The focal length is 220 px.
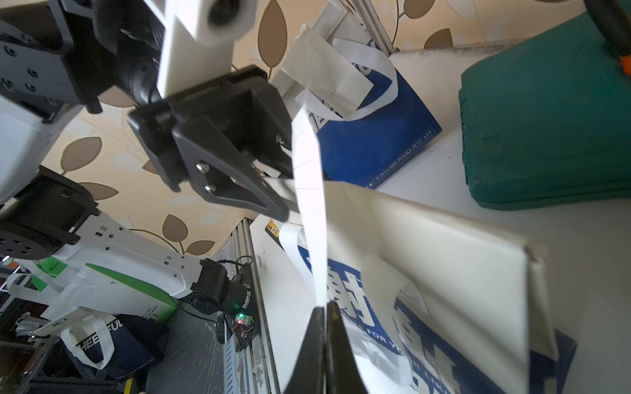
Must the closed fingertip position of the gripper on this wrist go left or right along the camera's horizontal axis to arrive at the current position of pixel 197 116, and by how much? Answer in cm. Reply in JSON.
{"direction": "left", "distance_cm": 8.8}

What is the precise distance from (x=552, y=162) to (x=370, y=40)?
0.884ft

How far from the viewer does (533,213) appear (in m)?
0.260

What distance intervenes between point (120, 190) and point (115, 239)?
365 millimetres

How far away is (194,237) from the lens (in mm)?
768

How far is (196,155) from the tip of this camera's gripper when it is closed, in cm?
13.4

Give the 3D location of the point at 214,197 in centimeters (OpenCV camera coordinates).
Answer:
(-8.9, 0.4, 18.5)

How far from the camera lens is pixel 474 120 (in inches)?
12.35

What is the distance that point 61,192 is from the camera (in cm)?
32.1

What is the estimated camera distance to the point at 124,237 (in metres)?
0.376

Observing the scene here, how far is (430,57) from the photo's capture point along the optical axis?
0.556 m

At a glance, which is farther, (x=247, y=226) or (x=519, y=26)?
(x=247, y=226)

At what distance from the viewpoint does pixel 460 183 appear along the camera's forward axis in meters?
0.338

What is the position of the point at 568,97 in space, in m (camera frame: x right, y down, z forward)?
(0.280, -0.100, 0.248)

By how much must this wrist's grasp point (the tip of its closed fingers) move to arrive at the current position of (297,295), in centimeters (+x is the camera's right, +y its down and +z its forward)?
(-4.8, 14.3, 35.1)

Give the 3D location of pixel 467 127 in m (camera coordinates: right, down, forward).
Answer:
(0.210, -0.087, 0.316)

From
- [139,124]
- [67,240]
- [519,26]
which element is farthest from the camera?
[519,26]

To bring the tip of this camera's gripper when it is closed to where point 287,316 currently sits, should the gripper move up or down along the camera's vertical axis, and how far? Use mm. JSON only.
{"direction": "down", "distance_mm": 178}

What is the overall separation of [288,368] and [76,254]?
36.8 cm

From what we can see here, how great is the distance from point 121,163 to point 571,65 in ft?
3.000

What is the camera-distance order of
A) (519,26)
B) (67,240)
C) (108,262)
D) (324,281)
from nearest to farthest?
(324,281), (67,240), (108,262), (519,26)

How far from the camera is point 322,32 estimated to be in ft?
1.143

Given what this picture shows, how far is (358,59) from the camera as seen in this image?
0.347 metres

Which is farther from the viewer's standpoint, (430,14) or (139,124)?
(430,14)

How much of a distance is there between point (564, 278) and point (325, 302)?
27.7cm

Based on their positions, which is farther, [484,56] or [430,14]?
[430,14]

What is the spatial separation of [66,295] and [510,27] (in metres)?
1.260
